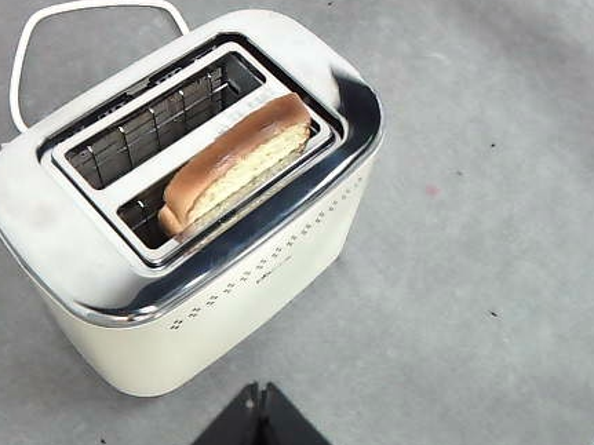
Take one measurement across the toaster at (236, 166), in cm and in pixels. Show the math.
Actual size ≈ 24.7 cm
Endpoints: (42, 297), (363, 82)
Size in the image = √((363 - 42)² + (297 - 82)²) = 386 px
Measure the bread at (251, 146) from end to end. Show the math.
Actual size ≈ 10.6 cm
Endpoints: (159, 210), (306, 110)
Size in the image = √((306 - 159)² + (210 - 110)²) = 178 px
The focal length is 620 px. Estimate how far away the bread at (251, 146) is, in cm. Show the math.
Depth = focal length · actual size / size in the image = 620 · 10.6 / 178 = 36.9 cm
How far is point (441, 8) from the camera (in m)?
0.714
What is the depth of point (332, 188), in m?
0.391
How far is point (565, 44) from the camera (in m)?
0.699
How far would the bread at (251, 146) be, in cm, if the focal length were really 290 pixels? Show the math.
Depth = focal length · actual size / size in the image = 290 · 10.6 / 178 = 17.3 cm
